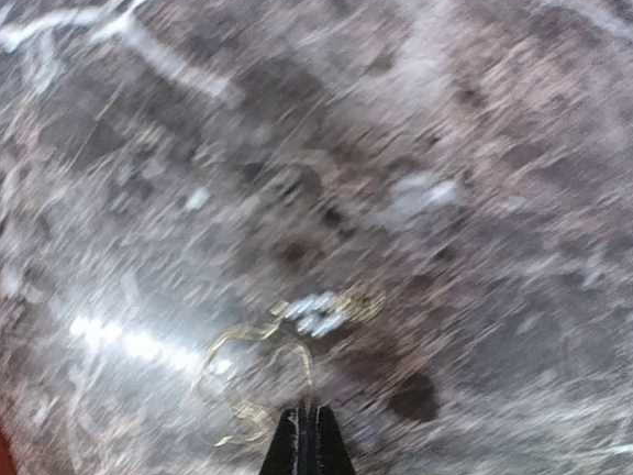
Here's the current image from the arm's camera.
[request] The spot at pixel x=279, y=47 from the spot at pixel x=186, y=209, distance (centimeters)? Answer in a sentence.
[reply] The actual distance between the spot at pixel x=279, y=47 and the spot at pixel x=186, y=209 is close to 4.7 cm.
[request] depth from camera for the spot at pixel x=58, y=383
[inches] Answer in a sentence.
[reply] The camera sees the spot at pixel x=58, y=383 at a depth of 3.9 in.
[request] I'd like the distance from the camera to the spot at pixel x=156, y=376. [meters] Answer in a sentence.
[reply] The depth of the spot at pixel x=156, y=376 is 0.097 m.
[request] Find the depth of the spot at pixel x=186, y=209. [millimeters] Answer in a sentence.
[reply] The estimated depth of the spot at pixel x=186, y=209 from the camera is 91 mm.
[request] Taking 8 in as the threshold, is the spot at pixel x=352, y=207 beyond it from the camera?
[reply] No
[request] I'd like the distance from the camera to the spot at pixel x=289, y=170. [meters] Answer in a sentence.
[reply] Looking through the camera, the spot at pixel x=289, y=170 is about 0.089 m away.
